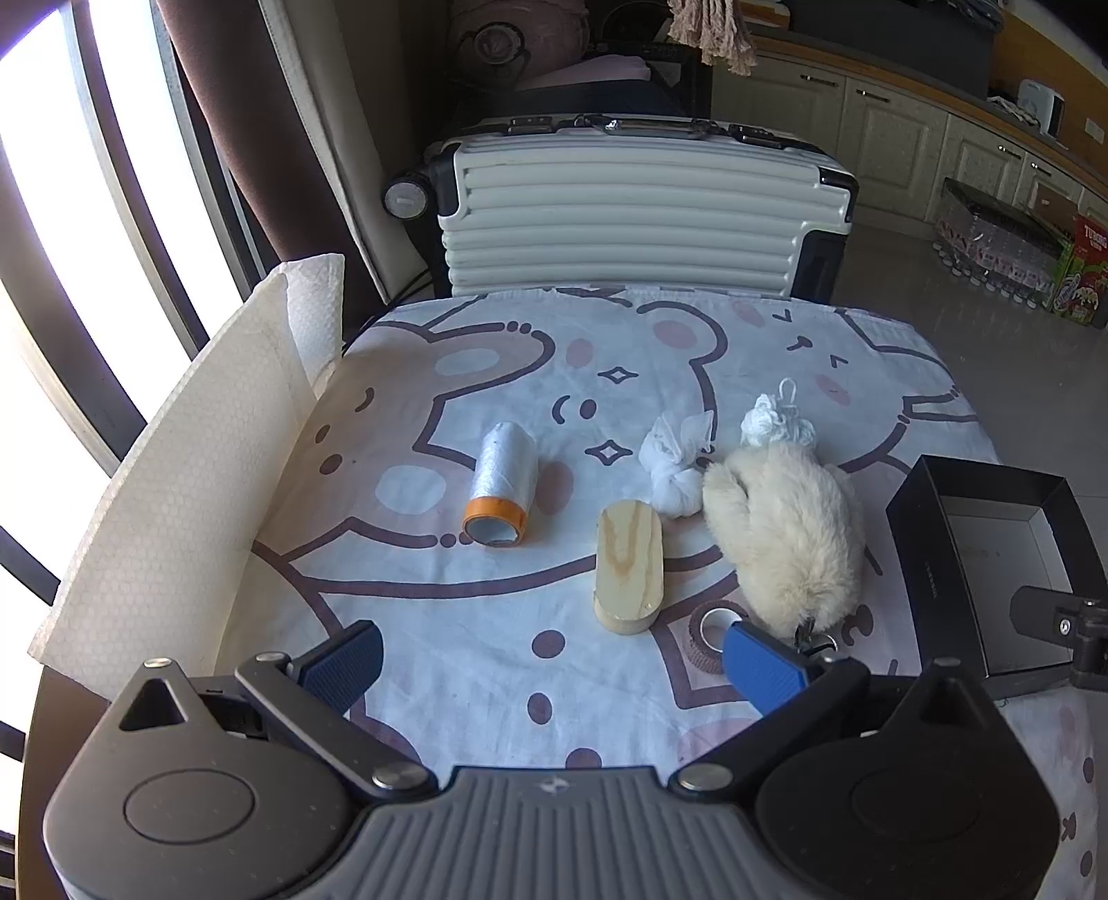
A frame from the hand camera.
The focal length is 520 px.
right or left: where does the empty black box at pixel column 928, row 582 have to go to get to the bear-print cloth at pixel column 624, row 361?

left

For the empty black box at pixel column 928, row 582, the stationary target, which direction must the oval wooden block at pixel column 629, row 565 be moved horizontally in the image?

right

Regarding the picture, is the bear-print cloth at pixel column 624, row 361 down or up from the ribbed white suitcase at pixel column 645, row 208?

down

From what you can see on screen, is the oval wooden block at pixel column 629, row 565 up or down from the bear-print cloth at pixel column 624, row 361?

down

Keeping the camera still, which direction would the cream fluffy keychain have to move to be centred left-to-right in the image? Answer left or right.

left

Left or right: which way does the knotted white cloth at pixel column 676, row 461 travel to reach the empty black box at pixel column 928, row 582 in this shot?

right

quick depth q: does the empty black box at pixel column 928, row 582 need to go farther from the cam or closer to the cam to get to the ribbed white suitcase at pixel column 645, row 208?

farther

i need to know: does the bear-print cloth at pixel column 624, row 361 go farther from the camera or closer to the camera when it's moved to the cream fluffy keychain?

closer

